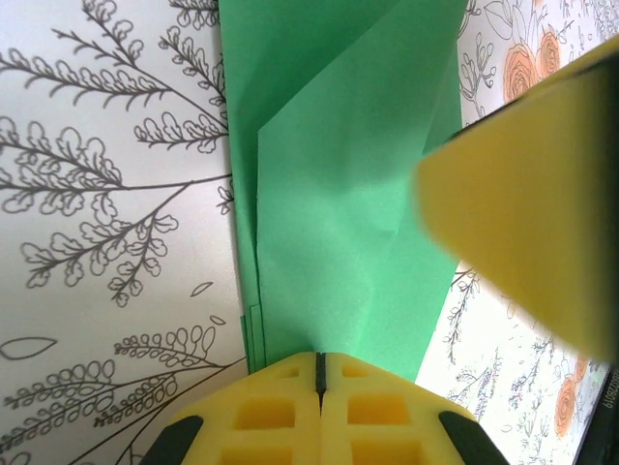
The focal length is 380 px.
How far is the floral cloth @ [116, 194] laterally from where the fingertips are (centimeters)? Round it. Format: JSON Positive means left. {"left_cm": 4}
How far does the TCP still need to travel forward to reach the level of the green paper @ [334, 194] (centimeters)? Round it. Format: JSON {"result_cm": 2}
